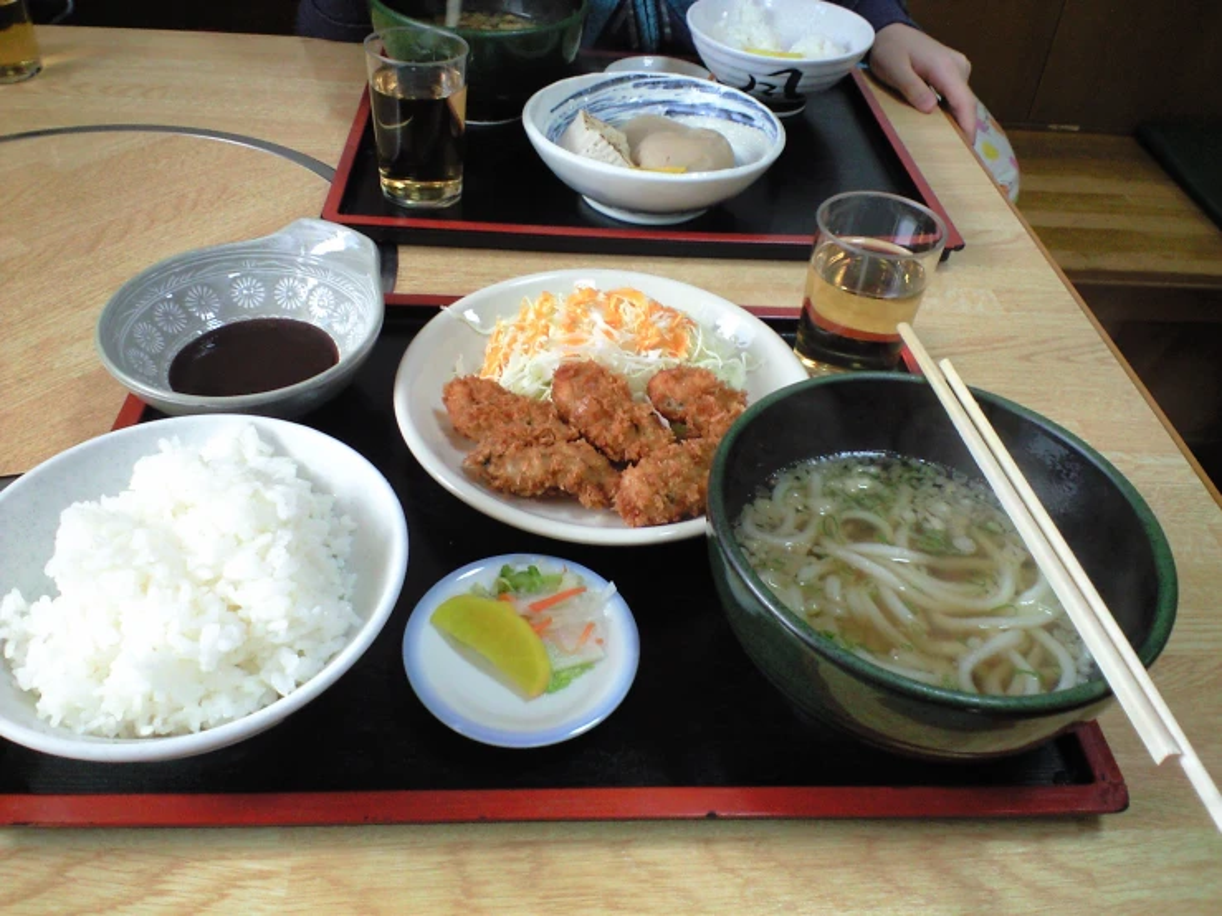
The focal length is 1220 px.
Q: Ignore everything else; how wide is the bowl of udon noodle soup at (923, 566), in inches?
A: 7.1in.
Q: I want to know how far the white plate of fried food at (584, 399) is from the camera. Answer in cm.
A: 57.6cm.
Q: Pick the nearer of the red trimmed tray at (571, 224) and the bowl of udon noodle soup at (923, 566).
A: The bowl of udon noodle soup.
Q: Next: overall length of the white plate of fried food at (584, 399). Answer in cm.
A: 19.7cm.
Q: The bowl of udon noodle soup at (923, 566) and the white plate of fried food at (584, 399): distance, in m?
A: 0.179m.
